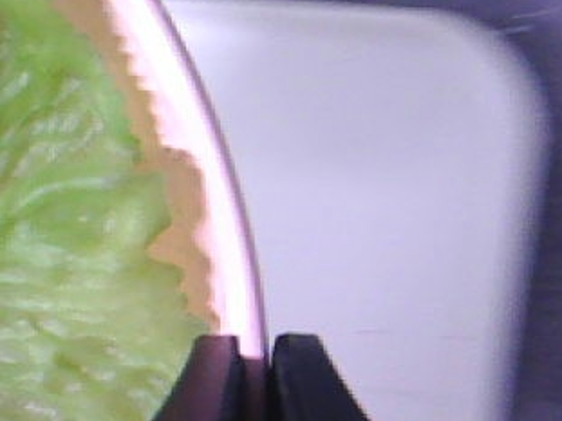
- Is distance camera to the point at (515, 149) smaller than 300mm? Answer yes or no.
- Yes
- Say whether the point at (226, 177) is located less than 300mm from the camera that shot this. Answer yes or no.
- Yes
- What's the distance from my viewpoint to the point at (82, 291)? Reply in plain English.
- That's 142mm.
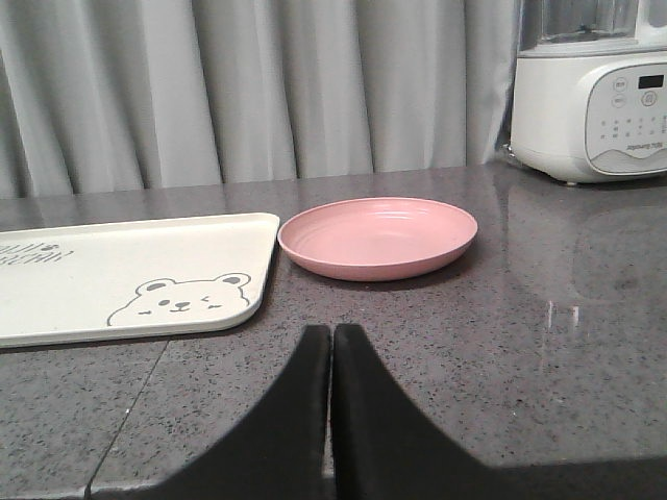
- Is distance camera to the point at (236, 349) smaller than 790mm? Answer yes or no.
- Yes
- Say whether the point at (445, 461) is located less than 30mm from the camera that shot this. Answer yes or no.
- No
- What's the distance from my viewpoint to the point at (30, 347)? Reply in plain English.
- That's 404mm.
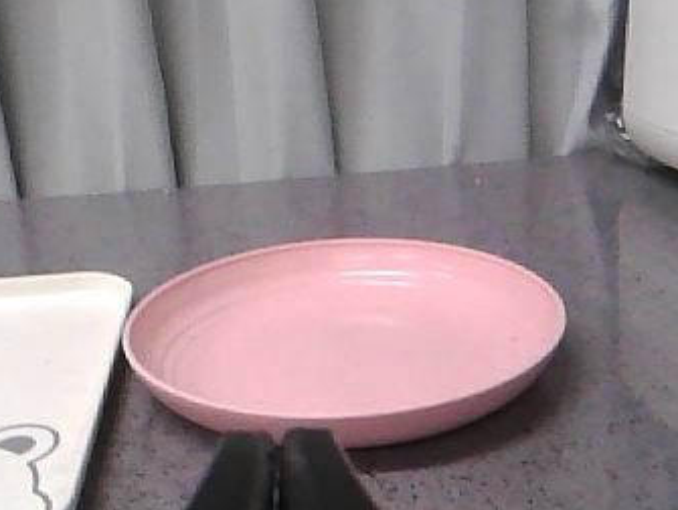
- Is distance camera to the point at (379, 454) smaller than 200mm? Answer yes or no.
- No
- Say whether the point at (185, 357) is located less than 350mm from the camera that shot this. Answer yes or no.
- No
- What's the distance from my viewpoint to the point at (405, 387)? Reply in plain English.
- That's 432mm.
